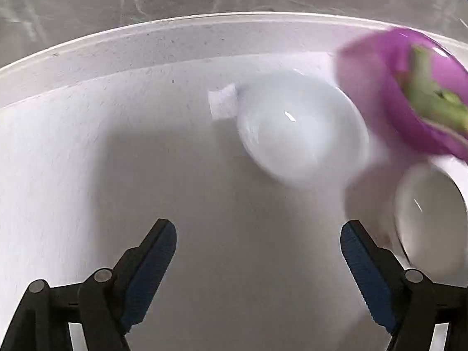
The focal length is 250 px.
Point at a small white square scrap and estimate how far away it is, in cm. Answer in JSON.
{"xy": [223, 102], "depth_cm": 25.7}
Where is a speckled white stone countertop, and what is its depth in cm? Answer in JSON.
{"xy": [59, 180], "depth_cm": 19.2}
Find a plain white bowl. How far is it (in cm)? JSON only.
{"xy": [303, 131], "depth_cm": 26.3}
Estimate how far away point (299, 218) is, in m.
0.227
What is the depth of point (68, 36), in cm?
18.2
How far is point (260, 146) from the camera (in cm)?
24.6
